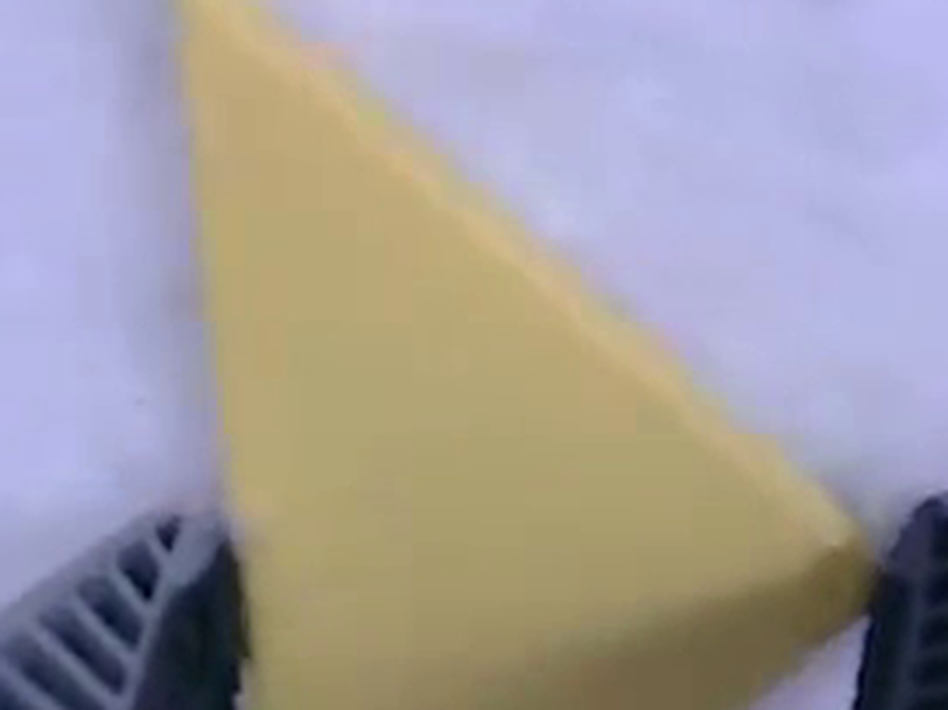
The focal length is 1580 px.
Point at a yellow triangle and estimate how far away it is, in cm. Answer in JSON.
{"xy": [533, 571], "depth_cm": 11.6}
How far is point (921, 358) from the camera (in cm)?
11.8
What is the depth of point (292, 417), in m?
0.114
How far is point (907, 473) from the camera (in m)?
0.121
